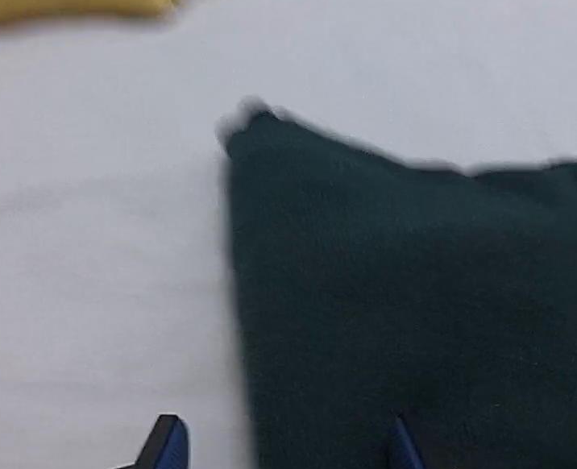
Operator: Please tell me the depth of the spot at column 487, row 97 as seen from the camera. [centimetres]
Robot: 32.6
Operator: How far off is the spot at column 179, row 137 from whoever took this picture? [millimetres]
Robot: 305
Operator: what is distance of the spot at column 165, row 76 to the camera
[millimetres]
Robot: 374
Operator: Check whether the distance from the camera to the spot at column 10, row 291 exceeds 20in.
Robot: no
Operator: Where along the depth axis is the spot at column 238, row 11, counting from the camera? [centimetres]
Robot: 46.9
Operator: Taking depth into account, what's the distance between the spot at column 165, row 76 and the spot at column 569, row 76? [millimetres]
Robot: 335
